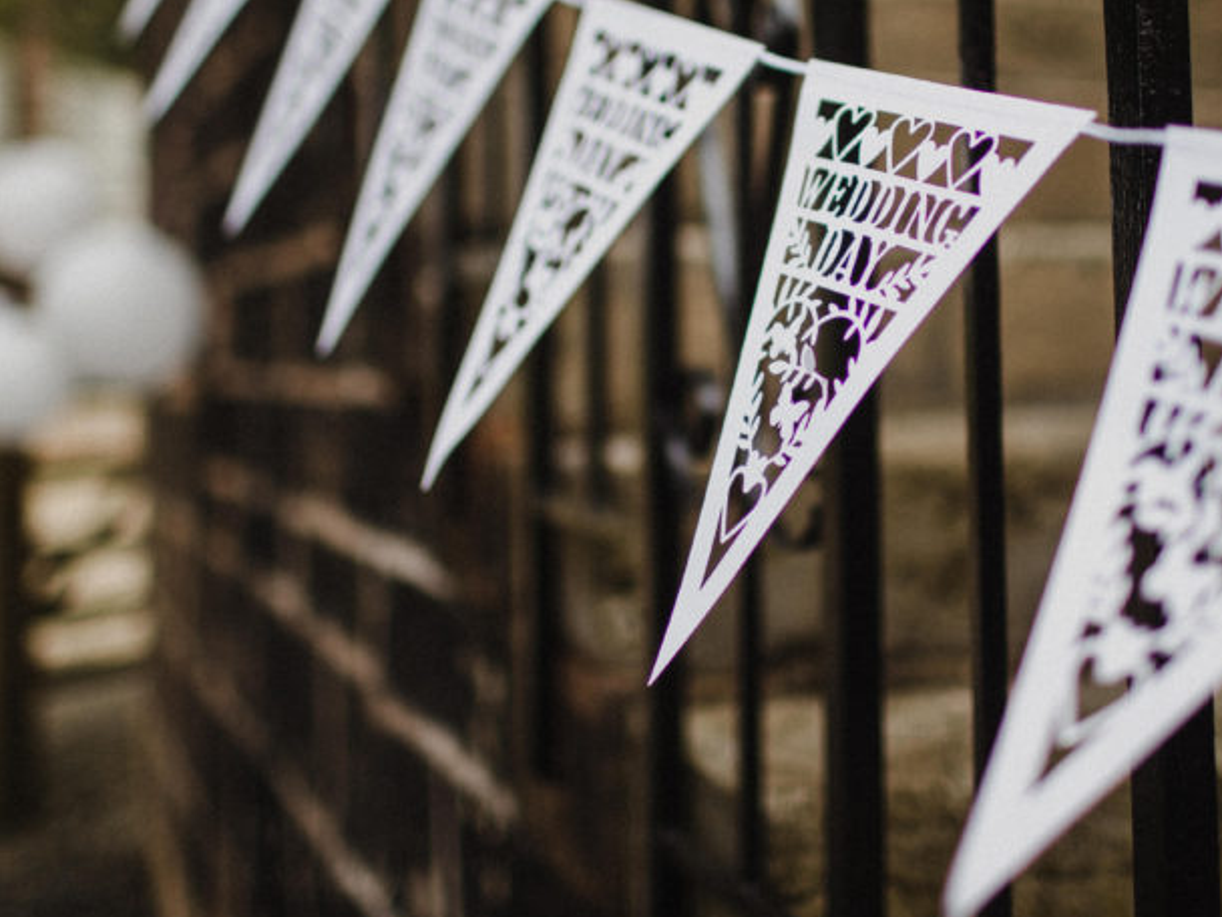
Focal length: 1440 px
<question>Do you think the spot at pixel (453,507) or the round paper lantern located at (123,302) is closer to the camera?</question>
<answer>the spot at pixel (453,507)</answer>
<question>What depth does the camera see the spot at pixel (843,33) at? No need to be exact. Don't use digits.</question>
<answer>eighty-one centimetres</answer>
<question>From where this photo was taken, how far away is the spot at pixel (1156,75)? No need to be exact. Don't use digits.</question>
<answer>sixty-eight centimetres</answer>
